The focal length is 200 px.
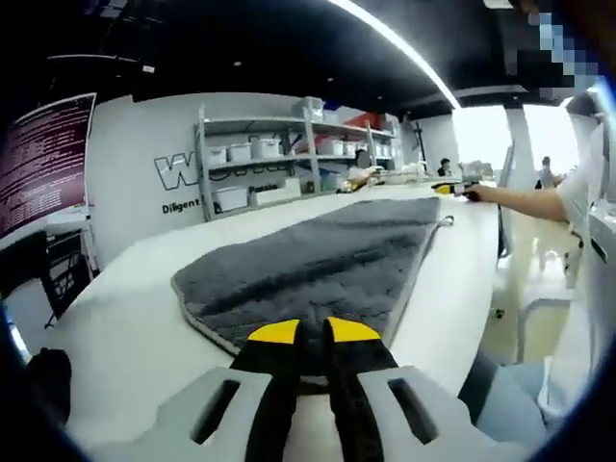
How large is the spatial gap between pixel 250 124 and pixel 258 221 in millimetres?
2268

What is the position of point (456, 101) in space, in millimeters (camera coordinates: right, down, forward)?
(3451, -3078, 3208)

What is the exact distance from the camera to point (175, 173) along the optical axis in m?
2.177

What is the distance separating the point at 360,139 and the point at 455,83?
116.34 inches

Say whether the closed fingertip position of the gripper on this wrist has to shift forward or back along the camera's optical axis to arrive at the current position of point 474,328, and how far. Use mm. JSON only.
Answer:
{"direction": "back", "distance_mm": 32}

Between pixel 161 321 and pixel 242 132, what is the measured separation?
10.137ft

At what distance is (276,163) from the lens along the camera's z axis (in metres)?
3.007

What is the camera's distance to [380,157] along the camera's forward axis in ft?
12.804

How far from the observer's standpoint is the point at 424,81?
9.873ft

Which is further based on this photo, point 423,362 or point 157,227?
point 157,227

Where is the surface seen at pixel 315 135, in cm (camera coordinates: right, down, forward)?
(5.4, -176.4, 350.2)

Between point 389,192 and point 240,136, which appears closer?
point 389,192

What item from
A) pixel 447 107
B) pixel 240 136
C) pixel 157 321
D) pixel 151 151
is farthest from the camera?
pixel 447 107

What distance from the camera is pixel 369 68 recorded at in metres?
2.574

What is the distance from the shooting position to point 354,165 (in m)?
3.920

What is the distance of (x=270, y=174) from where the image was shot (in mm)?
3074

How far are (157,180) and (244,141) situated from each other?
140.5 centimetres

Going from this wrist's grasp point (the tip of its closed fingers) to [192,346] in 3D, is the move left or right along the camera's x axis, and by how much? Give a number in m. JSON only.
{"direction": "left", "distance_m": 0.092}

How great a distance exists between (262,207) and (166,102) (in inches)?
85.38

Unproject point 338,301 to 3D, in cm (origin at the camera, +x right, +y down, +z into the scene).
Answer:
(2.2, 6.0, 16.5)

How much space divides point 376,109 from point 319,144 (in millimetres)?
2500

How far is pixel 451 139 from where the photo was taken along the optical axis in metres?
4.456

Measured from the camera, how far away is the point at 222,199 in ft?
7.468

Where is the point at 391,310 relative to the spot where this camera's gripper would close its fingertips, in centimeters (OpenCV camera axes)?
(6.3, 1.1, 1.5)

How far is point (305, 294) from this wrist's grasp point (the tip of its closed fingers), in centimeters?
6.0

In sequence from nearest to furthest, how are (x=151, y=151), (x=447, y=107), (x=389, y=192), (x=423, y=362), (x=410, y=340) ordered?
1. (x=423, y=362)
2. (x=410, y=340)
3. (x=389, y=192)
4. (x=151, y=151)
5. (x=447, y=107)

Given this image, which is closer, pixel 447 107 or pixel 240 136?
pixel 240 136
